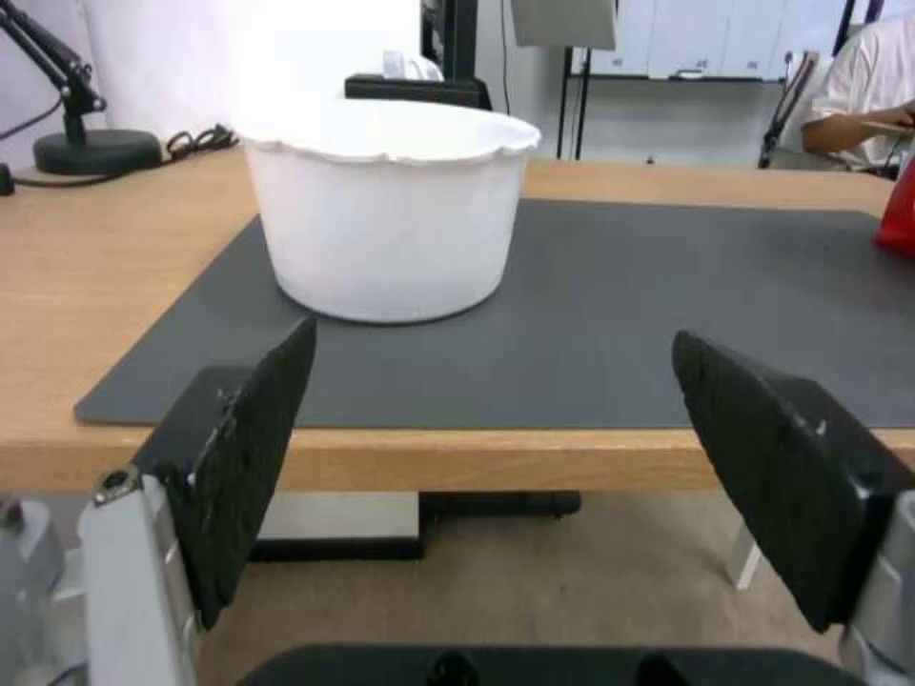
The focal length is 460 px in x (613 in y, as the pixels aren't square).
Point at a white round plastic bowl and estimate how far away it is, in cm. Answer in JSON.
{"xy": [389, 198], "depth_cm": 28.5}
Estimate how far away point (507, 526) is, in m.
1.270
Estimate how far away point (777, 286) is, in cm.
43.3
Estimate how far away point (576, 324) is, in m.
0.354
